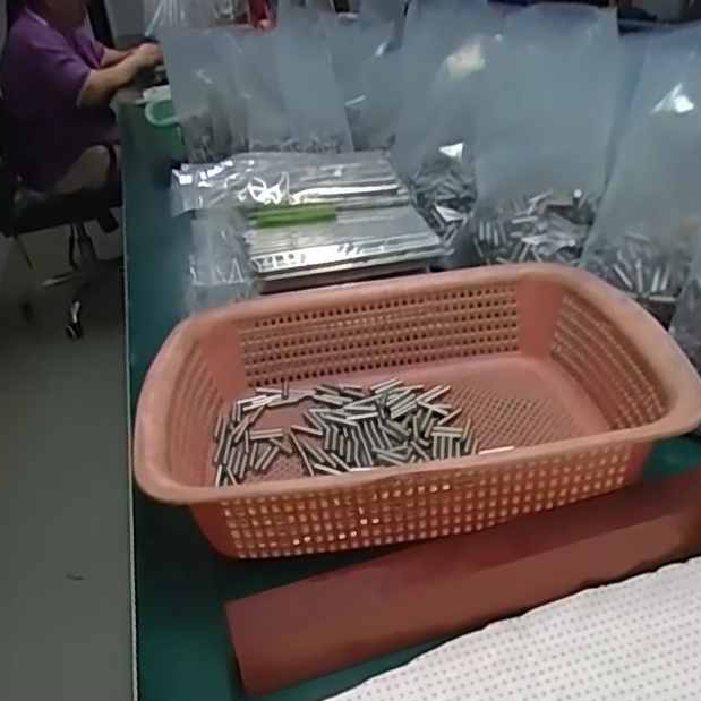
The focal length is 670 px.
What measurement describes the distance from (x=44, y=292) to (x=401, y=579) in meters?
2.505

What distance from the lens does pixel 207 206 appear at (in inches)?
21.87

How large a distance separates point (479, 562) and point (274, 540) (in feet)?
0.351

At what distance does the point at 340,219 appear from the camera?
55.7 cm

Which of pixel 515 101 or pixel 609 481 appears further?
pixel 515 101

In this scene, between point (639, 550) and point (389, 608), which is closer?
point (389, 608)

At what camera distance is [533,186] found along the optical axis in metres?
0.585

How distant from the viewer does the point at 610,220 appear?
1.768ft

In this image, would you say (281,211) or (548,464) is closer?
(548,464)

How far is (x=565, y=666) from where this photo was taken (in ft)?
0.985

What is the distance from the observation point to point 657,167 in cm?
50.7

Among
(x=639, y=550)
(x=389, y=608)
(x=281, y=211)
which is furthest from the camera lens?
(x=281, y=211)

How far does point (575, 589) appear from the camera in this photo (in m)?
0.335

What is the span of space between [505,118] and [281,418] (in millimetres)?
329

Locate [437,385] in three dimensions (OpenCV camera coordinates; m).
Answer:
(0.064, 0.027, 0.500)

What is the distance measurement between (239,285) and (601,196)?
0.297 meters

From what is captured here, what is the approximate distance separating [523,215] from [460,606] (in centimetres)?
35.7

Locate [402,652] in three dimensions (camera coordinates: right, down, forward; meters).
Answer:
(0.025, 0.143, 0.309)

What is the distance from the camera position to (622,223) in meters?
0.533

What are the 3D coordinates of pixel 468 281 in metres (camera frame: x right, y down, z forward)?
(0.086, -0.050, 0.501)

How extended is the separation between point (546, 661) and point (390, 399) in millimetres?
224

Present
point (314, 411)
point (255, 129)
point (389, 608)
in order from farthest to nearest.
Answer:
point (255, 129) → point (314, 411) → point (389, 608)

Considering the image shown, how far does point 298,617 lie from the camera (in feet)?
0.990
